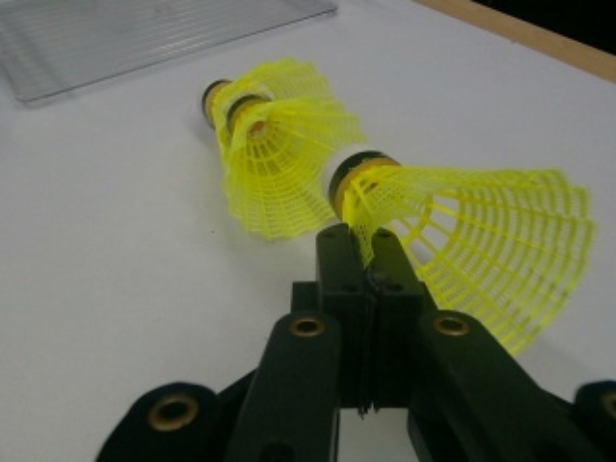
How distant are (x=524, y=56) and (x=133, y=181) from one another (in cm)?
29.5

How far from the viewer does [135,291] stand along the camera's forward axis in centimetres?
17.3

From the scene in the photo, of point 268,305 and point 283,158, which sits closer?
point 268,305

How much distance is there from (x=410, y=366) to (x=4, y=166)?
0.235 metres

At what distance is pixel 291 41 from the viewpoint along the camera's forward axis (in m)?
0.317

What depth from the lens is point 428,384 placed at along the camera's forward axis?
6.6cm

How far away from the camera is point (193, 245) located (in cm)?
18.9

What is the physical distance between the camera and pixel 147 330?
0.162m

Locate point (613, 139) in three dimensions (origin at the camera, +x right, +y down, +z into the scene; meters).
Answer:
(0.187, -0.056, 0.251)

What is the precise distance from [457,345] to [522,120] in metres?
0.242

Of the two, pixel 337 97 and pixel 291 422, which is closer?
pixel 291 422

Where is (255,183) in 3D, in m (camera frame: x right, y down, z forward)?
(-0.025, -0.023, 0.201)

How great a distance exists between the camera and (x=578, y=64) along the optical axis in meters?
0.343

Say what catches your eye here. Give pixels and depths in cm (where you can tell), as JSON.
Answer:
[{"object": "tray", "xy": [141, 33], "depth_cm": 31.7}, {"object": "held shuttlecock", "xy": [459, 231]}]

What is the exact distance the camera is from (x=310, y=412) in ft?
0.174

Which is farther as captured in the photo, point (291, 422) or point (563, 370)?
point (563, 370)

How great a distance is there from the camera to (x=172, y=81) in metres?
0.277

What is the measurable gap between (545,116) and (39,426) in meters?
0.306
